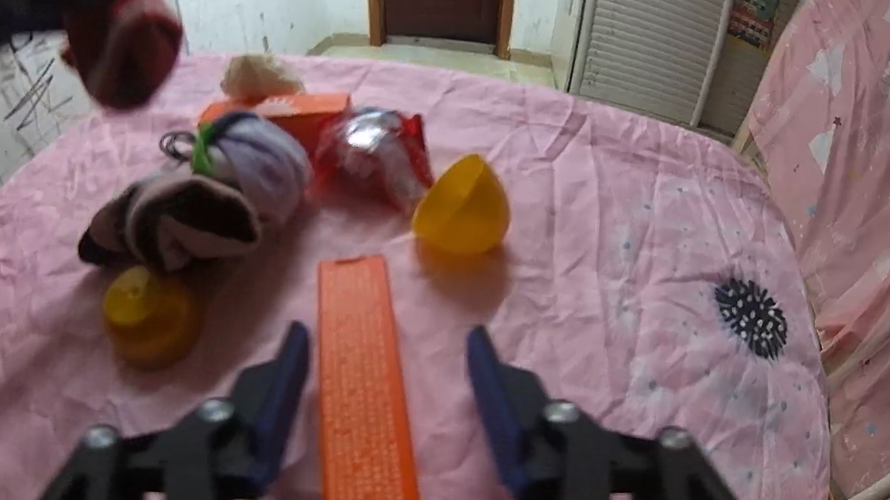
Could you tell me the width of the yellow half shell in m? Digits only.
0.038

hey which is further back, the yellow cap or the long orange box
yellow cap

I'm trying to tell which is farther from the camera, the crumpled cream paper ball or the pink tablecloth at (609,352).
crumpled cream paper ball

